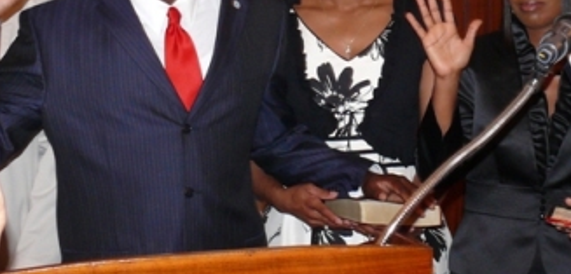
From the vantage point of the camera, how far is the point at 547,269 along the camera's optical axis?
11.9 ft

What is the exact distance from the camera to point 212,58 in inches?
129

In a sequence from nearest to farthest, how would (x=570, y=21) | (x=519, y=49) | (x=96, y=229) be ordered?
1. (x=570, y=21)
2. (x=96, y=229)
3. (x=519, y=49)

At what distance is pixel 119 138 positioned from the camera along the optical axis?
3.14 meters

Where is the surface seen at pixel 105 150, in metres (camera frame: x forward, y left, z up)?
(3.13, 0.44, -0.03)

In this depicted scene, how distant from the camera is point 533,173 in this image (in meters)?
3.66

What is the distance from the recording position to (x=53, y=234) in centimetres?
378

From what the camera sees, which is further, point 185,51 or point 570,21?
point 185,51

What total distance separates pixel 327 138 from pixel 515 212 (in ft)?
1.94

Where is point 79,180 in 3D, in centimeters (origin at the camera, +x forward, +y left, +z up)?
(316, 51, -11)

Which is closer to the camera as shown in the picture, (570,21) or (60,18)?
(570,21)

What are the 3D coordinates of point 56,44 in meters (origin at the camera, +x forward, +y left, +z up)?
(3.21, 0.58, 0.24)

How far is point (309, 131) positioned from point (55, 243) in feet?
2.78

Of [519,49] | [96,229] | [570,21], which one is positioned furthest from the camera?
[519,49]

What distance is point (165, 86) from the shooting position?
10.4ft

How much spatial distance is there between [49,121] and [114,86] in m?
0.18

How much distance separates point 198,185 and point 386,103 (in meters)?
0.79

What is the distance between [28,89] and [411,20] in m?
1.12

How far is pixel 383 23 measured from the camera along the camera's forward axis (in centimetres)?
378

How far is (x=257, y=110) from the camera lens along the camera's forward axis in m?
3.33

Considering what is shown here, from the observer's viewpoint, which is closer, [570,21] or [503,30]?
[570,21]

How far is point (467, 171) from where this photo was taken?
12.4ft

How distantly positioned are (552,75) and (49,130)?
1.49m
